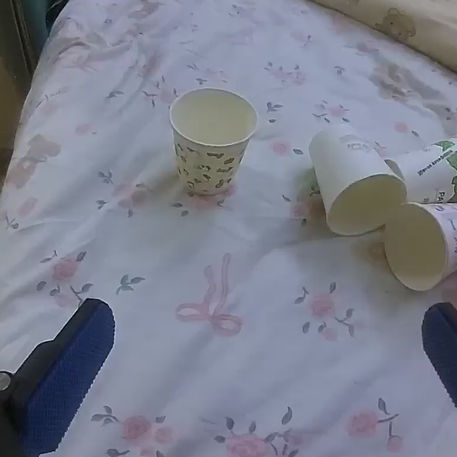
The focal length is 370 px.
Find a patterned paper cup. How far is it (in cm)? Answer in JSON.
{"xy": [213, 141], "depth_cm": 27.0}
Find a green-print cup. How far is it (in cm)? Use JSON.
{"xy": [443, 168], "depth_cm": 28.9}
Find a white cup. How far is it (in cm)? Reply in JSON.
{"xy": [354, 183], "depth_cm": 26.1}
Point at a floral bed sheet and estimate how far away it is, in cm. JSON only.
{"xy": [176, 294], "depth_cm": 25.2}
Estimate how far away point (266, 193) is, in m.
0.322
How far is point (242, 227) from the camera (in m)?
0.297
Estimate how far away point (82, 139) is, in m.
0.314
